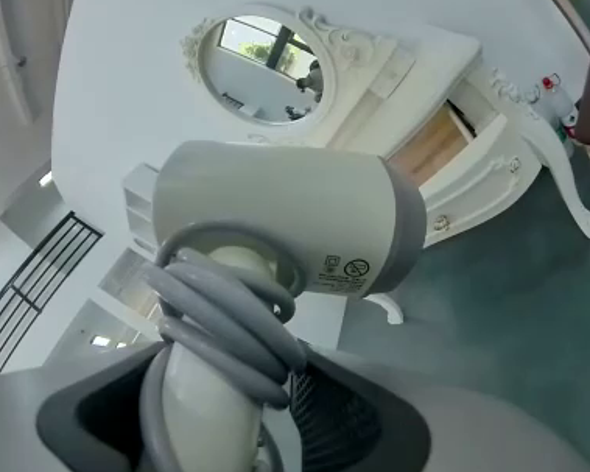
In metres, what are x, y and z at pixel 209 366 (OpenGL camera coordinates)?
(-0.030, -0.050, -0.077)

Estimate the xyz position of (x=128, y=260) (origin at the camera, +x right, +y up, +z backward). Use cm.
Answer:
(-266.2, -42.7, -315.4)

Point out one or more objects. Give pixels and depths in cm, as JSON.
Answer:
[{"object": "hair dryer", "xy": [280, 232], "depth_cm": 11.1}]

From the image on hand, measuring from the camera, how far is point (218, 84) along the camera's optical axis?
1.008m

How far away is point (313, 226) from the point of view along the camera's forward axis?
11.4 centimetres

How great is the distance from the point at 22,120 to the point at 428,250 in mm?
6416

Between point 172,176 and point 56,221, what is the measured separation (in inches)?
183.09

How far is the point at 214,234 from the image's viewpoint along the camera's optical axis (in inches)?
4.04

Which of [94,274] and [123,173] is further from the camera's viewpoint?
[94,274]

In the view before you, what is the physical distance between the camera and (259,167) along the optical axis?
0.113 m

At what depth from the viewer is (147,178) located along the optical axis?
1475mm

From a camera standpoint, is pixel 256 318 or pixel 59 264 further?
pixel 59 264

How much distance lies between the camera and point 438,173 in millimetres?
430

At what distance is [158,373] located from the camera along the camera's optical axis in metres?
0.071

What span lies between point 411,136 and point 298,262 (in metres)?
0.600

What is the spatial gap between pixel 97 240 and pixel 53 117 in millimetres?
2205

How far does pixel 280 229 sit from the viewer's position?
111 millimetres
